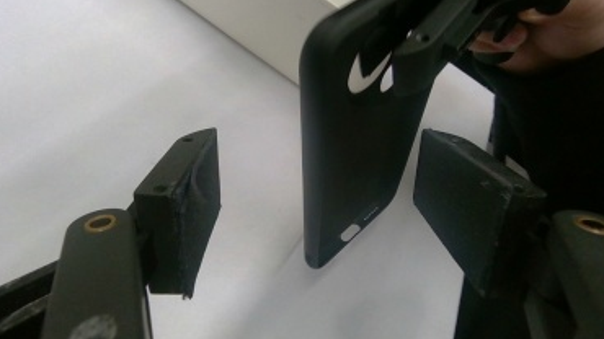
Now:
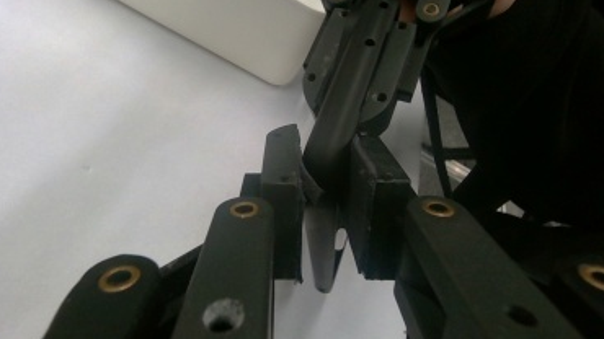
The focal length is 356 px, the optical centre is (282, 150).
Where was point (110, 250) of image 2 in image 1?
hidden
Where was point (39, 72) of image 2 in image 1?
[124, 71]
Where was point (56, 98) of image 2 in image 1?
[135, 96]
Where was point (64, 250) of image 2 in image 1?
hidden
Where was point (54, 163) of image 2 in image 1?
[125, 154]
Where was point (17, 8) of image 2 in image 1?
[114, 14]
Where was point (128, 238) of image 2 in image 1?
hidden
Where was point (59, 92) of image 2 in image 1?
[138, 90]
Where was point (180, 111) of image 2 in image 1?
[242, 123]
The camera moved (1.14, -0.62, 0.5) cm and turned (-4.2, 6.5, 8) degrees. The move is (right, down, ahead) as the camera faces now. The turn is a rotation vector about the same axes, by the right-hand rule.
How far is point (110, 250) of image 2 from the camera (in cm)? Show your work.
Match in image 1: hidden, so can't triangulate
Depth ≈ 21.2 cm
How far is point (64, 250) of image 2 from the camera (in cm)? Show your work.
Match in image 1: hidden, so can't triangulate
Depth ≈ 20.3 cm
